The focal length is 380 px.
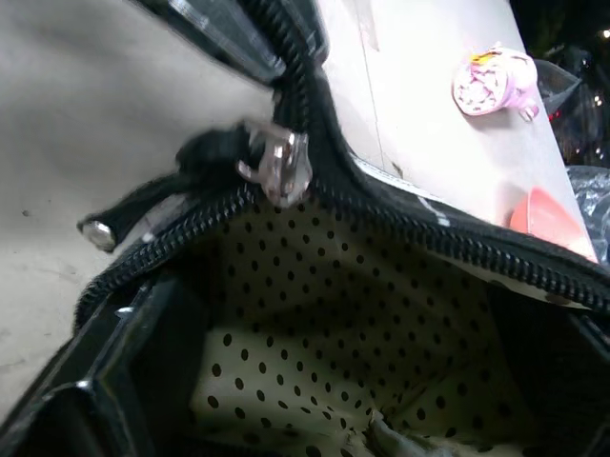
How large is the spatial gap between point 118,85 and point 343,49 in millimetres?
172

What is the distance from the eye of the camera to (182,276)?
0.07 meters

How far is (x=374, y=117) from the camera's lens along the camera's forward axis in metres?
0.27

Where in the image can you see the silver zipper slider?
(278, 167)

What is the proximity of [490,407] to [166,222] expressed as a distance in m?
0.07

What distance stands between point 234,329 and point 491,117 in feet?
1.31

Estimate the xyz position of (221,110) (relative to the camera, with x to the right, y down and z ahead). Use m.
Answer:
(-0.041, -0.060, 0.191)

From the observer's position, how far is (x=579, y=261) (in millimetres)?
58

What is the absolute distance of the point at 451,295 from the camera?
0.288ft

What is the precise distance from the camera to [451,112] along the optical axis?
346 millimetres

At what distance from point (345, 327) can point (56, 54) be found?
157 millimetres

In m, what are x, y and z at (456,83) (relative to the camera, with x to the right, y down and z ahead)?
(0.146, -0.138, 0.353)

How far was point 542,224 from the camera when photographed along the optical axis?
336 millimetres

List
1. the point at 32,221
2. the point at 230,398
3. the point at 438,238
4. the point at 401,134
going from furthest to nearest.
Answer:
the point at 401,134 > the point at 32,221 > the point at 230,398 > the point at 438,238

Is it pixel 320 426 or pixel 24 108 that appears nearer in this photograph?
pixel 320 426

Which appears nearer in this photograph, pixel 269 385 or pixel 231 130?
pixel 231 130

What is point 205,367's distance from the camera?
8.8cm

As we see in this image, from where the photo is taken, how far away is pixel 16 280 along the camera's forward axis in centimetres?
12.1
